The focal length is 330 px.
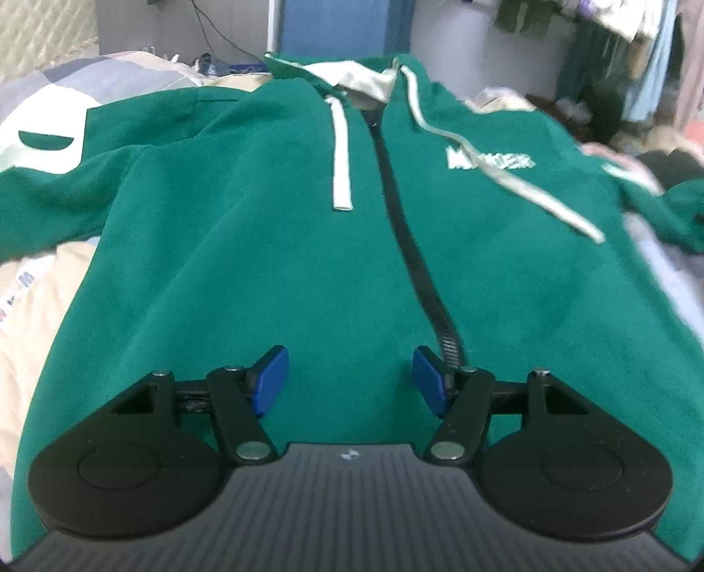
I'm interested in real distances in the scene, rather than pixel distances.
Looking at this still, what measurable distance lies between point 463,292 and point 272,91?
0.330 metres

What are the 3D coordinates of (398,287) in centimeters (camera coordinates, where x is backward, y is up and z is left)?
(-22.9, -0.4, -3.0)

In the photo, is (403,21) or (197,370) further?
(403,21)

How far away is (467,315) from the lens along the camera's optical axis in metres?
0.227

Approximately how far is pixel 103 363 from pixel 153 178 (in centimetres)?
15.8

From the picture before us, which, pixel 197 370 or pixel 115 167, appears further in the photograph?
pixel 115 167

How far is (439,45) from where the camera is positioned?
173.2 cm

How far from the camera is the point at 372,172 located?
1.042 feet

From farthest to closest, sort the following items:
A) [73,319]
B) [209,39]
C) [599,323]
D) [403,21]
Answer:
[403,21] → [209,39] → [599,323] → [73,319]

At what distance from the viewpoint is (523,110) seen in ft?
1.392

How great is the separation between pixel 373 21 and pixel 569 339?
1202 mm

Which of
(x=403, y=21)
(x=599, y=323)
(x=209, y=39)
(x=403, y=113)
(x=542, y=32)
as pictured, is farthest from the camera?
(x=403, y=21)

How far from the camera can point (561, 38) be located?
4.824 feet

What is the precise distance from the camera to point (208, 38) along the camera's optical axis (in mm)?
947

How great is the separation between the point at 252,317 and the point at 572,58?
2602mm

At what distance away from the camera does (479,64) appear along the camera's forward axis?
5.877 feet

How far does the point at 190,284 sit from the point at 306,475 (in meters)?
0.164

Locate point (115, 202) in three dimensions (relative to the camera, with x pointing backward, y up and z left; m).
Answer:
(-0.213, 0.065, 0.194)

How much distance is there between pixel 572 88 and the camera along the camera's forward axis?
64.89 inches

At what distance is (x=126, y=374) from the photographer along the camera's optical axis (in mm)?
144

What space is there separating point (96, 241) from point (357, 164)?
0.290m

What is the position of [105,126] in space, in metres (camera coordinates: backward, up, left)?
(-0.292, 0.193, 0.310)

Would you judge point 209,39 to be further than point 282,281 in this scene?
Yes
